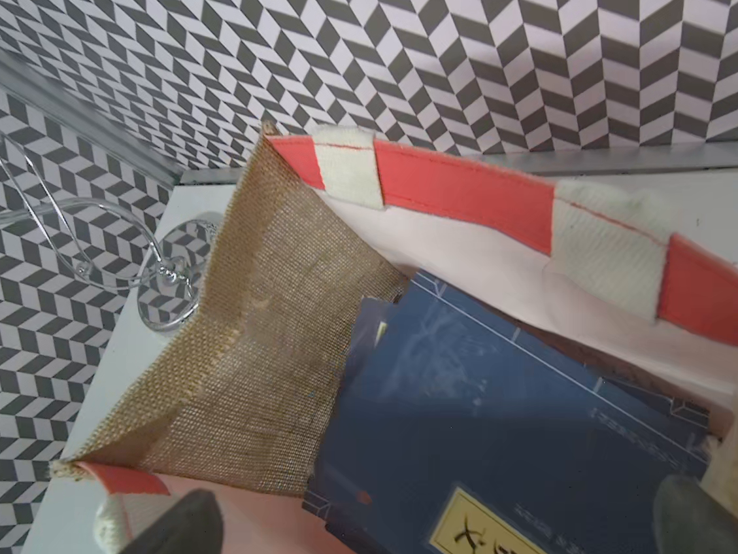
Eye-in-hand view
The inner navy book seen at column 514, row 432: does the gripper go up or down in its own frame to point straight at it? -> To aim directly at the inner navy book seen at column 514, row 432, the end effector must shift, in its own frame, down.
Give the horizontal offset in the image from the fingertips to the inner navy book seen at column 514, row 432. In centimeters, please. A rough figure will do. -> In the left-right direction, the inner navy book seen at column 514, row 432 is displaced from the claw by 6 cm to the right.
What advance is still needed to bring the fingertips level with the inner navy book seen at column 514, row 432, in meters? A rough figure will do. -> The forward distance from the fingertips along the approach axis to the inner navy book seen at column 514, row 432 is 0.10 m.
